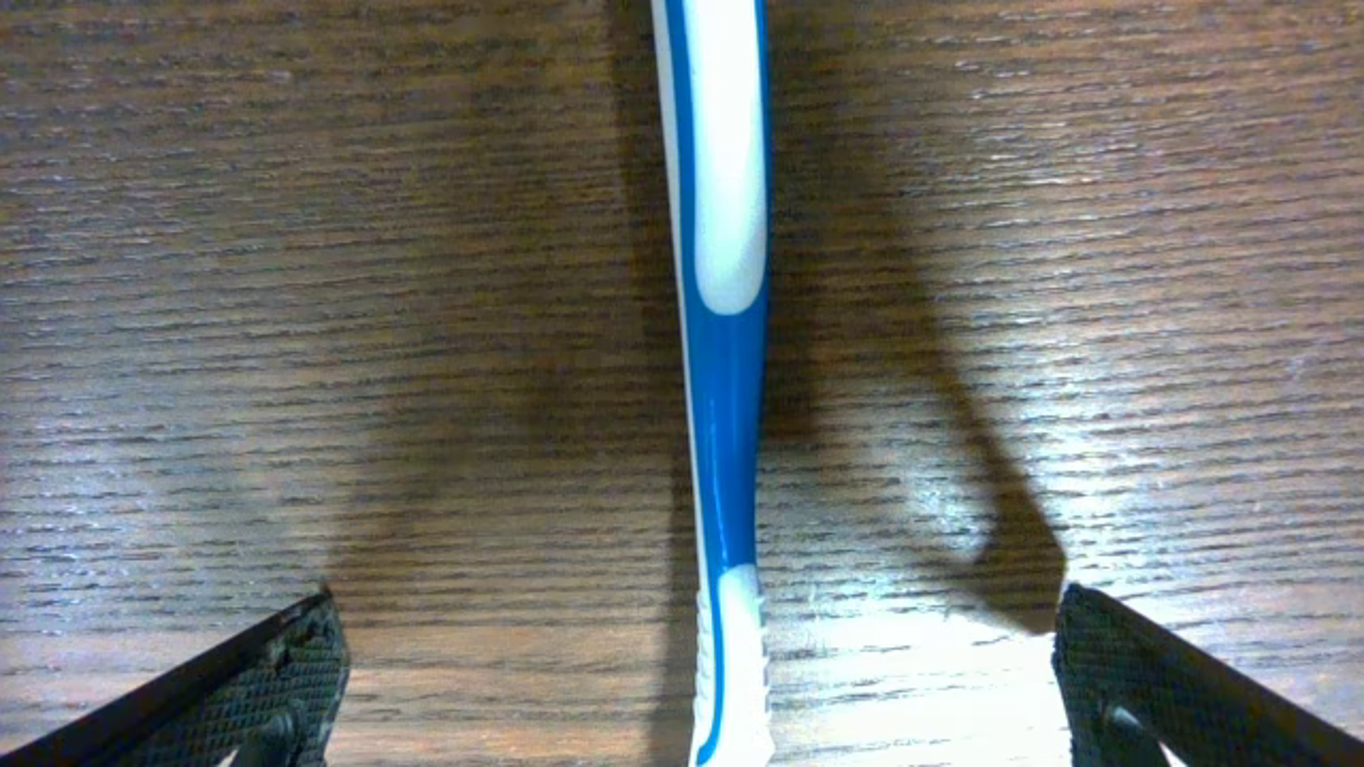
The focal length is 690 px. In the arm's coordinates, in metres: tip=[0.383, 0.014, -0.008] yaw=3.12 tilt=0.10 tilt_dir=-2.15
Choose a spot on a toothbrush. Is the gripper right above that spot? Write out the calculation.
Toothbrush: at (708, 30)
Where the gripper would land: (673, 617)
Error right in the image: about 0.002 m
Error up in the image: about 0.073 m
Image right, in the arm's axes = (cos(yaw), sin(yaw)) = (cos(3.12), sin(3.12)) = (-1.000, 0.022)
Image up, in the arm's axes = (-sin(yaw), cos(yaw)) = (-0.022, -1.000)
Move = error right * image right + error up * image up = 0.002 * (-1.000, 0.022) + 0.073 * (-0.022, -1.000) = (-0.004, -0.073) m
Goal = tip + move = (0.383, 0.014) + (-0.004, -0.073) = (0.379, -0.059) m
Length of the move = sqrt((-0.004)^2 + (-0.073)^2) = 0.073 m
Lined up (within 0.02 m)? 0.073 >= 0.02, so no
